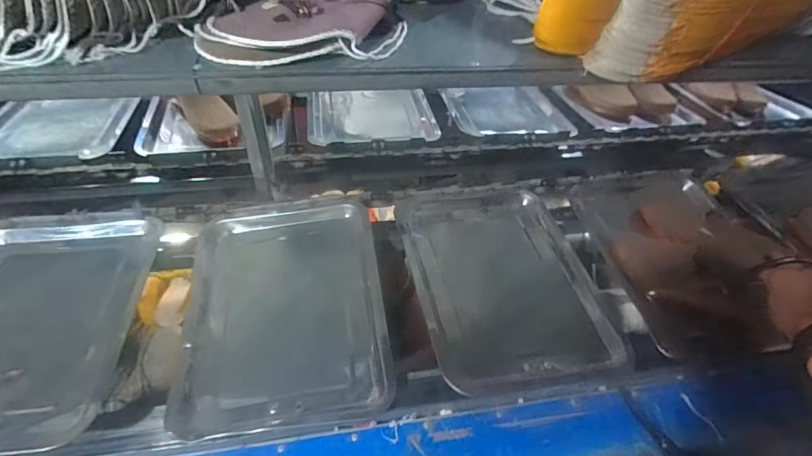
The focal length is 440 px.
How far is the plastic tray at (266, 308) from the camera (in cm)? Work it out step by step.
Edges: (281, 206), (281, 425)
Physical size ≈ 30.7 cm
Size in the image = 425 - 206 = 219 px
Depth = focal length × physical size / size in the image = 440 × 30.7 / 219 = 61.7 cm
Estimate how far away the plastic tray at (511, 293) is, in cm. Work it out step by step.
Edges: (481, 190), (537, 383)
Physical size ≈ 30.4 cm
Size in the image = √((537 - 481)² + (383 - 190)²) = 201 px
Depth = focal length × physical size / size in the image = 440 × 30.4 / 201 = 66.5 cm
